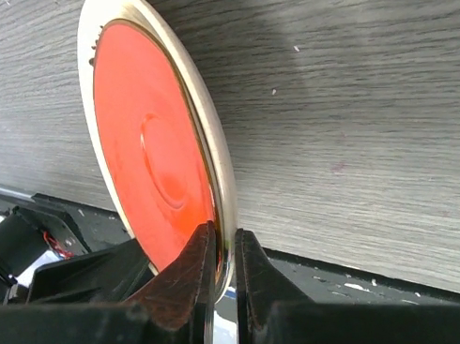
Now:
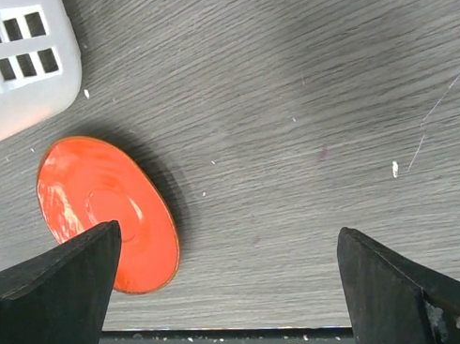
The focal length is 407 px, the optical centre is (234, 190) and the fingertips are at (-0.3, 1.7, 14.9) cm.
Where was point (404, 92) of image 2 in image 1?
out of view
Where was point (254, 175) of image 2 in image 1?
[360, 79]
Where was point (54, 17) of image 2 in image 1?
out of view
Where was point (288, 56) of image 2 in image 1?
out of view
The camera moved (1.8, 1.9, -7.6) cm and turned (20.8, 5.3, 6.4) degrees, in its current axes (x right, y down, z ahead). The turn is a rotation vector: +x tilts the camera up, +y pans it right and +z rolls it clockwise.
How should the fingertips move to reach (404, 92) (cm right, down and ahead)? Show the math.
In image 1: out of view, so can't triangulate
Estimated depth ≈ 17.7 cm
Right of the camera = (x − centre x) × depth / focal length = (404 − 234) × 17.7 / 407 = 7.4 cm
Down from the camera = (y − centre y) × depth / focal length = (92 − 190) × 17.7 / 407 = -4.3 cm
From the fingertips = (right, down, depth) − fingertips = (7.4, -4.3, 17.7) − (-0.3, 1.7, 14.9) = (7.7, -6.0, 2.8) cm
Is that point where the fingertips would close? no
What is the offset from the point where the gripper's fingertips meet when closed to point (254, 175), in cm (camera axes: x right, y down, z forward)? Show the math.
In image 1: (360, 79)
Lens distortion: small
With the camera's turn undone = (360, 79) rotated by (-20.8, -5.3, -6.4) degrees = (312, 220)
Shift in x = 312 − 254 = 58 px
Pixels from centre = 312 − 234 = 78 px
Depth = (focal length × move right − pixels from centre × move ahead) / shift = (407 × 1.8 − 78 × (-7.6)) / 58 = (732.6 − (-592.8)) / 58 = 1325.4 / 58 = 22.9 cm
Right of the camera = (x − centre x) × depth / focal length = (254 − 234) × 22.9 / 407 = 1.1 cm
Down from the camera = (y − centre y) × depth / focal length = (175 − 190) × 22.9 / 407 = -0.8 cm
From the fingertips = (right, down, depth) − fingertips = (1.1, -0.8, 22.9) − (-0.3, 1.7, 14.9) = (1.4, -2.5, 8.0) cm
Is that point where the fingertips would close? no
